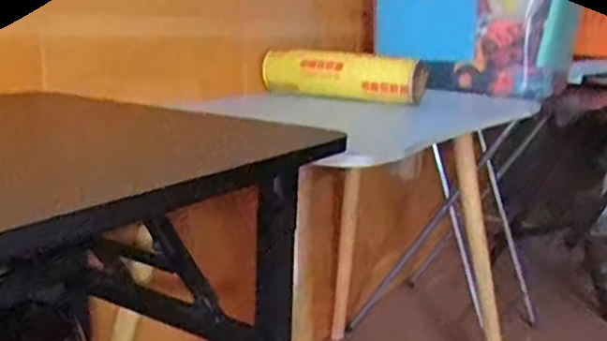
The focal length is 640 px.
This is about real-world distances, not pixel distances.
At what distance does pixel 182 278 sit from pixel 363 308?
1.03 m

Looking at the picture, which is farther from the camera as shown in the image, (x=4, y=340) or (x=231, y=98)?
(x=231, y=98)

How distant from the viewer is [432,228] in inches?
66.44

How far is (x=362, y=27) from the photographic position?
4.651 ft

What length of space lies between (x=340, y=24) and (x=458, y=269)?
2.372ft

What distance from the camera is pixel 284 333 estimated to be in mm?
714

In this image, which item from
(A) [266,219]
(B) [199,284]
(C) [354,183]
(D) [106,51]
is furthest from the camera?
(C) [354,183]

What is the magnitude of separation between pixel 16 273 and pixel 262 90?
69.2 centimetres

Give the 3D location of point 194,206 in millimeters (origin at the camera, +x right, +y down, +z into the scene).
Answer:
(-121, 40, 714)

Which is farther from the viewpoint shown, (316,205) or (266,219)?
(316,205)

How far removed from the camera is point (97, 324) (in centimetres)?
97.7

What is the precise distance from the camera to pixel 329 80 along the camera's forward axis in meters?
1.25

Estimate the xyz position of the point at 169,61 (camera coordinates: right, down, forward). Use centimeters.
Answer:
(-26.9, -21.9, 128.8)

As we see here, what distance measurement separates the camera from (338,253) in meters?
1.60

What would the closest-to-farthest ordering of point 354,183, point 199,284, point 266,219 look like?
point 266,219
point 199,284
point 354,183

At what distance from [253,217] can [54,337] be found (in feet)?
1.02

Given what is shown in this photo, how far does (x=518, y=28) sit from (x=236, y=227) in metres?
0.84

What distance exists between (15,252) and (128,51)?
2.056ft

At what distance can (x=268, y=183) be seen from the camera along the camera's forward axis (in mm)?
656

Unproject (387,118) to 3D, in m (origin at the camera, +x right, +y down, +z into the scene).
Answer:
(0.164, -0.102, 1.256)

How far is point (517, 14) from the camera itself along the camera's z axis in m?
1.26

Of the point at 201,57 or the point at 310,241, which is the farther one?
the point at 310,241

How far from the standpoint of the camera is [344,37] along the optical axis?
1.37 metres
